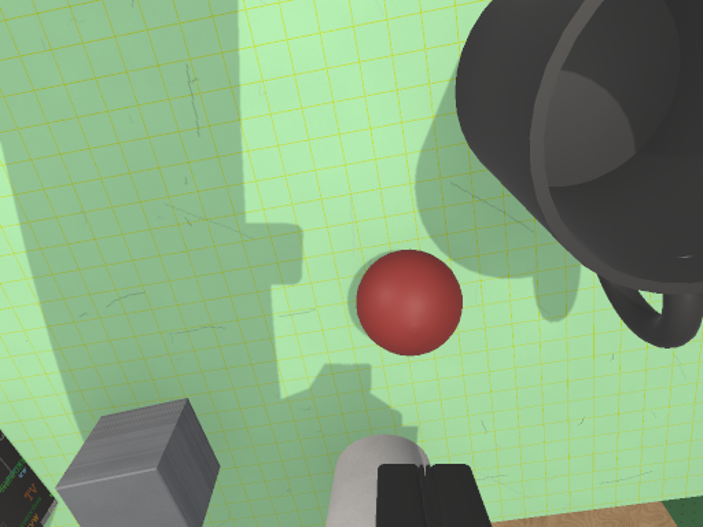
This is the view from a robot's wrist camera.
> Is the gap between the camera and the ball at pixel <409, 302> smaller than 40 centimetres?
yes
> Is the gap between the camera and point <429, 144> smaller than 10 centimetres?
no
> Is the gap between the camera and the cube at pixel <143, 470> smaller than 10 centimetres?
no
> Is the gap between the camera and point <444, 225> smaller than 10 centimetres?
no
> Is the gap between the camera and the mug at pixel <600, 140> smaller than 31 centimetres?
yes
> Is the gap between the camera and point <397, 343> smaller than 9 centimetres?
no
